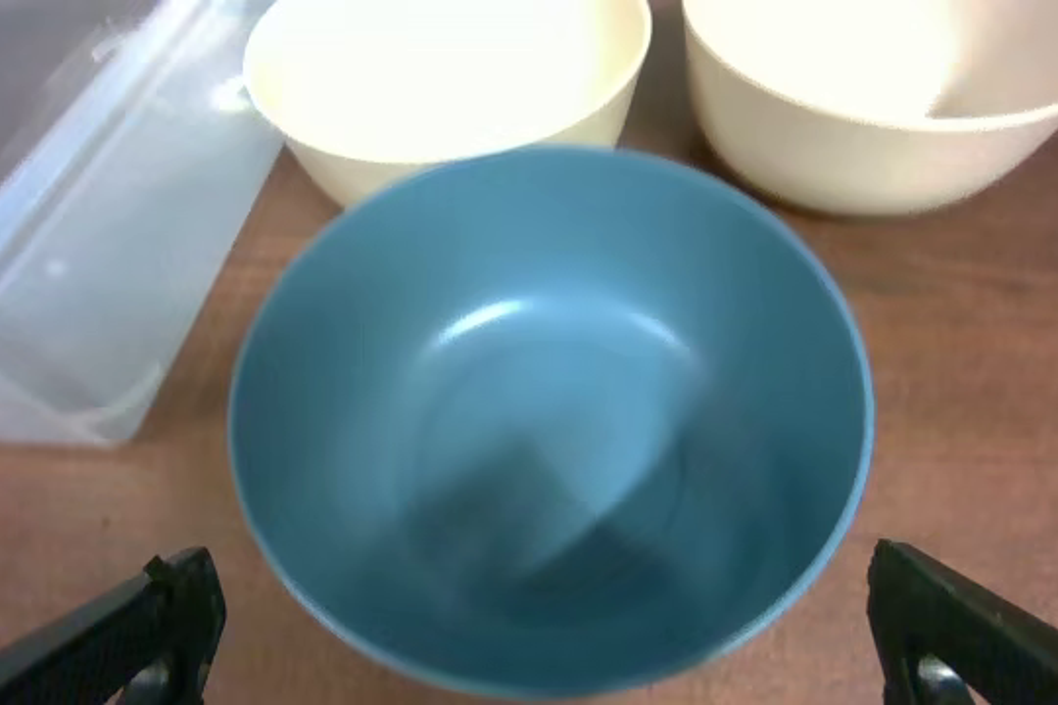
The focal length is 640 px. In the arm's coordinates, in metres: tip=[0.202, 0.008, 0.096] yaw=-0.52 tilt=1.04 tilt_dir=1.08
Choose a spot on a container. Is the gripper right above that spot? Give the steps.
Container: at (91, 143)
Going straight down, the gripper lands at: (545, 676)
Error right in the picture ≈ -0.154 m
Error up in the picture ≈ 0.156 m
Picture right, in the arm's axes = (cos(yaw), sin(yaw)) = (cos(-0.52), sin(-0.52)) = (0.868, -0.497)
Picture up, in the arm's axes = (-sin(yaw), cos(yaw)) = (0.497, 0.868)
Move = error right * picture right + error up * picture up = -0.154 * (0.868, -0.497) + 0.156 * (0.497, 0.868) = (-0.056, 0.212) m
New position = tip + move = (0.202, 0.008) + (-0.056, 0.212) = (0.146, 0.220) m
Distance to move = sqrt((-0.056)^2 + 0.212^2) = 0.219 m
Lined up (within 0.02 m)? 0.219 >= 0.02, so no
